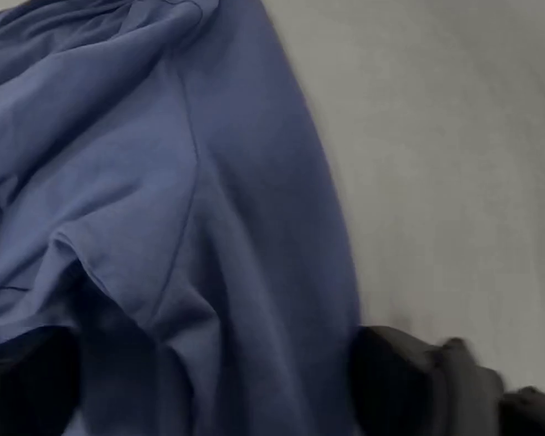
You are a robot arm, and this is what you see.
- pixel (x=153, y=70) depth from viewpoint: 143 mm.
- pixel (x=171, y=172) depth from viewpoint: 116 mm.
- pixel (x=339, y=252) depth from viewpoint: 121 mm.
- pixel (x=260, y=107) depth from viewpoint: 139 mm.
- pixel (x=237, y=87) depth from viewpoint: 144 mm.
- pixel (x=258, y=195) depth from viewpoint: 124 mm.
